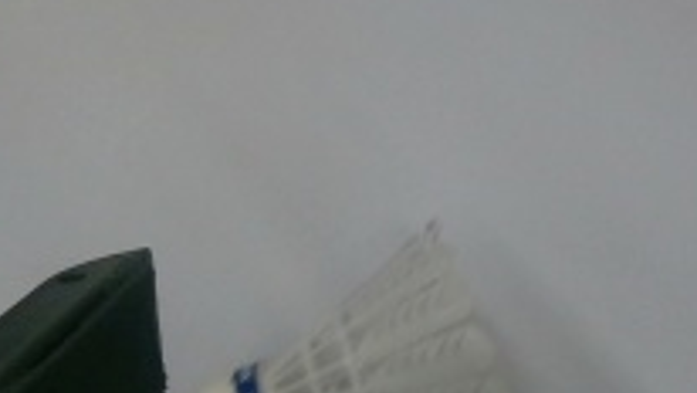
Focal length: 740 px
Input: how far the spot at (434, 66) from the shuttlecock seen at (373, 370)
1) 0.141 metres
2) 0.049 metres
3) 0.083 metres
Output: 1)
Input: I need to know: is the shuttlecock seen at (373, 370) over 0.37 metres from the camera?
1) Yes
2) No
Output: 2)
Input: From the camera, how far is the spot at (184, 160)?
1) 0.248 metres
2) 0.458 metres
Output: 1)
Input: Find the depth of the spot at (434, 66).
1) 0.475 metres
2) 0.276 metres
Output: 2)
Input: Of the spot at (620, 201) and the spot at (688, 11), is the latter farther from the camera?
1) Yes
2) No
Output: 1)
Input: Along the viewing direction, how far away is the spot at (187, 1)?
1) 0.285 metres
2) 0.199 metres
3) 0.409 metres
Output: 1)
